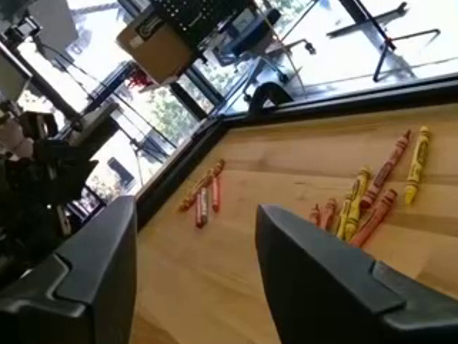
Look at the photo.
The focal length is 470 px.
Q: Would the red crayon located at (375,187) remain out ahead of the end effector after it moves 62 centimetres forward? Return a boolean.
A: false
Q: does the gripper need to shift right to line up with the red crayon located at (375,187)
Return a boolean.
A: true
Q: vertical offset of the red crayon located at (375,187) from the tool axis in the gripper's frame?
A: down: 12.5 centimetres
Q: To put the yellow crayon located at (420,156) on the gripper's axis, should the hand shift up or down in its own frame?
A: down
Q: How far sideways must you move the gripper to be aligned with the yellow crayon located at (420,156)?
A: right: 20.7 centimetres
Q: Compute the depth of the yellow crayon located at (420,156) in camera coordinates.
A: about 39.3 centimetres
